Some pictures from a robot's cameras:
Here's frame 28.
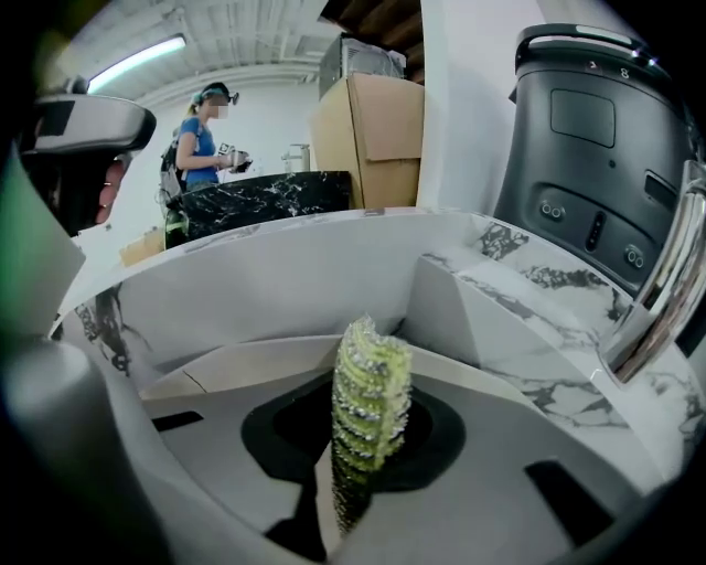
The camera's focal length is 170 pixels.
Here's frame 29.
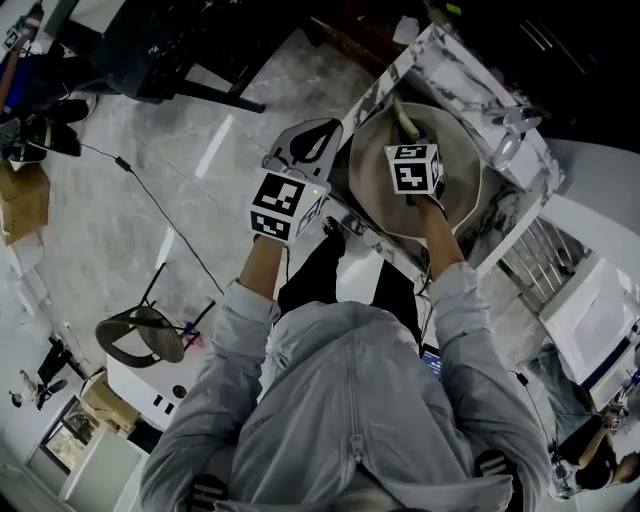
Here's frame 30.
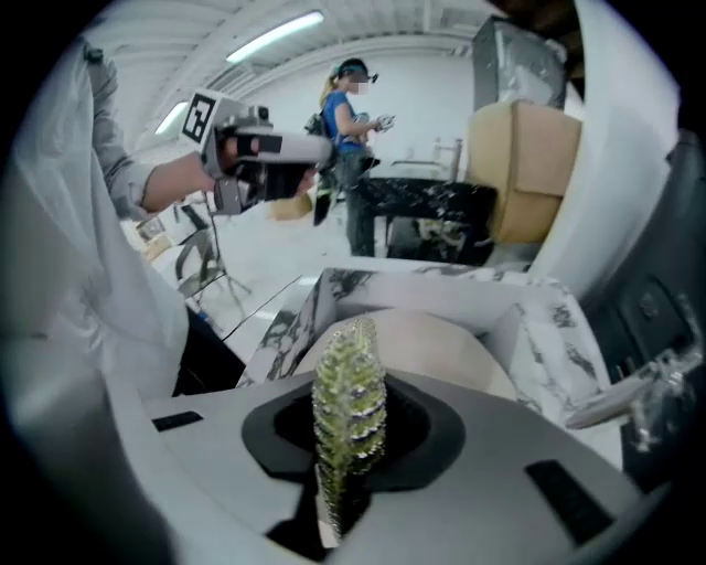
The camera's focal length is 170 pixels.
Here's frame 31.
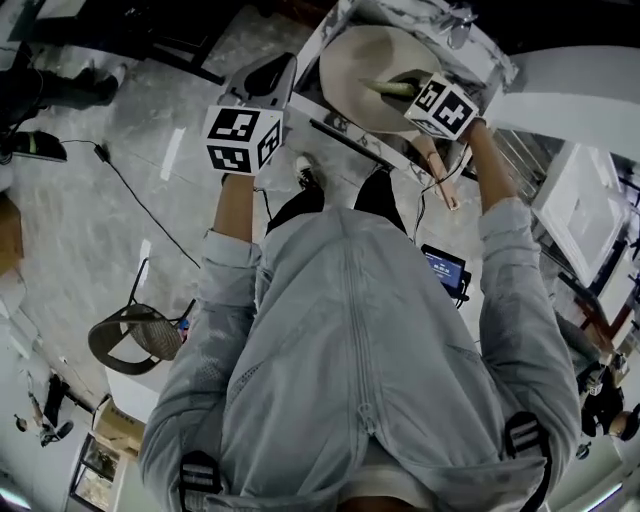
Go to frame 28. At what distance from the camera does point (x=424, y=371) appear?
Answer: About 0.127 meters.
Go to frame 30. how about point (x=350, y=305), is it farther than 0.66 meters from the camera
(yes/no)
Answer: No.
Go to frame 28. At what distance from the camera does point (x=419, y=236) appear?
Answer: About 0.144 meters.
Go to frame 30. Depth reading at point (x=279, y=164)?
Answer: About 0.162 meters.
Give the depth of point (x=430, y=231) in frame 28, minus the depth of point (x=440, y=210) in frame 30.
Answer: -0.420 meters.
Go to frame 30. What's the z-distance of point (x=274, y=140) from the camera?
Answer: About 0.126 meters.
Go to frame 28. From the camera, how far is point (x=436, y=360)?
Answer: About 0.126 meters.
